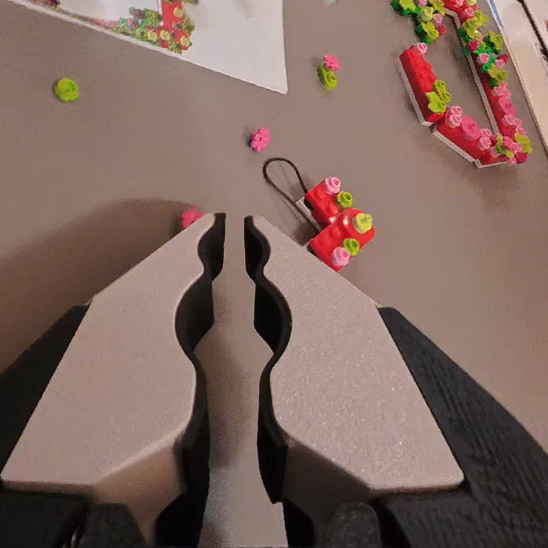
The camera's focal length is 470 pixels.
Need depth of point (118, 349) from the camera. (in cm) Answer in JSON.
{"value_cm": 8.4}
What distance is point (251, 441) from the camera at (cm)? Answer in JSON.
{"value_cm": 15.5}
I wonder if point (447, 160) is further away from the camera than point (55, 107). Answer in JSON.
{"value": true}
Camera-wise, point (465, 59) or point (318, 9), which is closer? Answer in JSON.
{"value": "point (318, 9)"}
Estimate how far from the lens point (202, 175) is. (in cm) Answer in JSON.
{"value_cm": 18.3}
